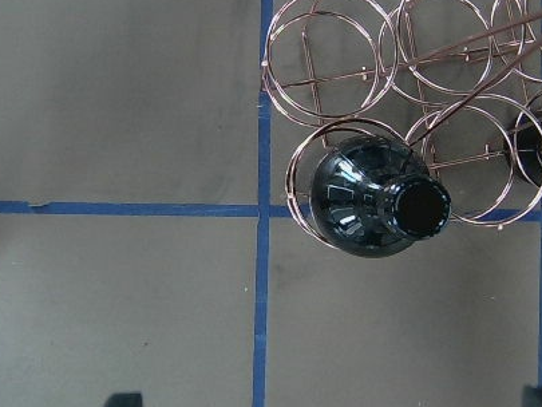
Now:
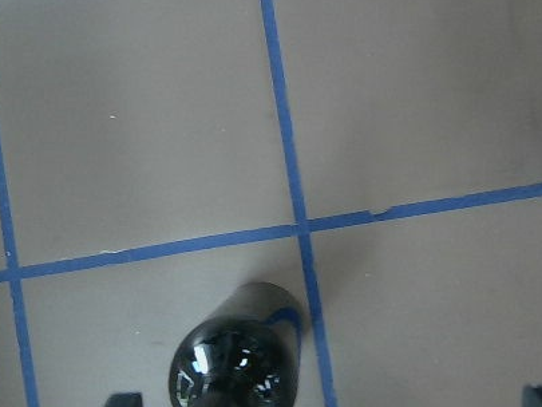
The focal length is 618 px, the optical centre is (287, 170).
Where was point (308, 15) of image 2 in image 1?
[6, 2]
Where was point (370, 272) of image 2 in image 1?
[17, 260]
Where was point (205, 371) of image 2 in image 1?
out of view
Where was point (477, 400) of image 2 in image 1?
[94, 397]
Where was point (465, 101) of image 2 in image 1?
[138, 114]
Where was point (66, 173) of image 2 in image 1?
out of view
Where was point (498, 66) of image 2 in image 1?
[176, 88]
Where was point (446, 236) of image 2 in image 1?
[96, 238]
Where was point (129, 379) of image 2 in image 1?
out of view
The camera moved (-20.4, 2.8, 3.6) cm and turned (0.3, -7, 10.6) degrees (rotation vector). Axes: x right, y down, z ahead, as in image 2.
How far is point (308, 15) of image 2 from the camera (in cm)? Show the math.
Match in image 1: (6, 2)
Lens distortion: small
Without the rotation = (6, 2) rotated by (-0.3, 7, -10.6) degrees = (69, 59)
Parallax in x = 69 - 308 = -239 px
Pixels from centre = 69 - 287 = -218 px
Depth = (focal length · move right - pixels from centre · move ahead) / parallax = (618 · (-20.4) - (-218) · 3.6) / (-239) = (-12607.2 - (-784.8)) / (-239) = -11822.4 / (-239) = 49.5 cm
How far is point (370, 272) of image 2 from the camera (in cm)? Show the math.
Match in image 1: (17, 260)
Lens distortion: small
Without the rotation = (17, 260) rotated by (-0.3, 7, -10.6) degrees = (122, 299)
Parallax in x = 122 - 370 = -248 px
Pixels from centre = 122 - 287 = -165 px
Depth = (focal length · move right - pixels from centre · move ahead) / parallax = (618 · (-20.4) - (-165) · 3.6) / (-248) = (-12607.2 - (-594)) / (-248) = -12013.2 / (-248) = 48.4 cm
